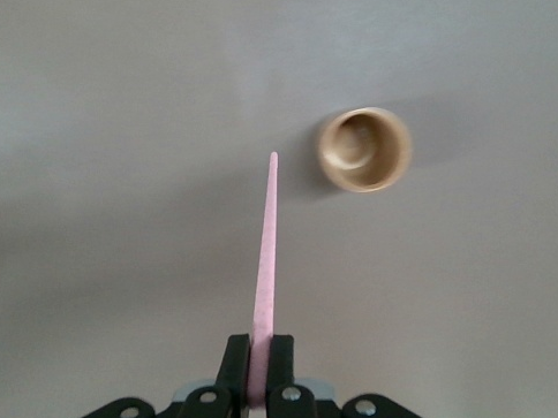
<question>Guess how far the surface at (450,230) is from the lens. Give it in mm. Just the number.</question>
<answer>563</answer>
<question>Guess how far the surface at (460,365) is from the lens. Give it in mm. Just the number.</question>
<answer>609</answer>
<question>Estimate the distance that separates the surface at (450,230) and the surface at (460,365). Give it in mm. Just the number.</question>
<answer>195</answer>
<question>What is the direct line distance between the surface at (90,283) and the surface at (266,181) (mm)? Just the number.</question>
<answer>268</answer>
<question>Looking at this photo, what's the depth of the surface at (212,84) (mm)? Just the number.</question>
<answer>525</answer>
<question>Say how far the surface at (182,273) is from the surface at (27,172). Give it in mm. Just the number.</question>
<answer>229</answer>
<question>So how far away from us is the surface at (182,273) in this picture (mm)? Just the number.</question>
<answer>583</answer>
<question>Range to the surface at (90,283) (mm)? Just the number.</question>
<answer>588</answer>
